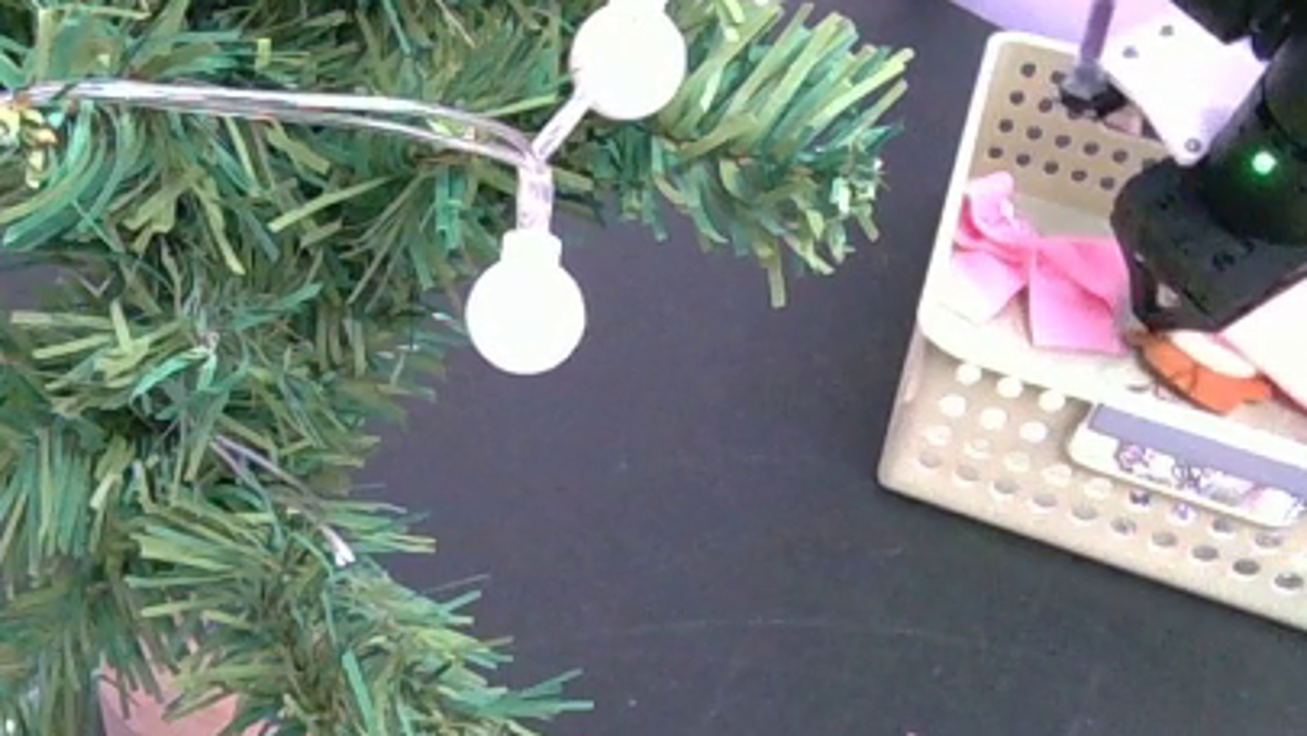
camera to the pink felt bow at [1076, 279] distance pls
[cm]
60.6 centimetres

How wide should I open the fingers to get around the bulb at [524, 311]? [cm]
1.5 centimetres

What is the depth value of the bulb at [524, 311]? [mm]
167 millimetres

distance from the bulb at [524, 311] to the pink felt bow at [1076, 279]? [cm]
52.1 centimetres

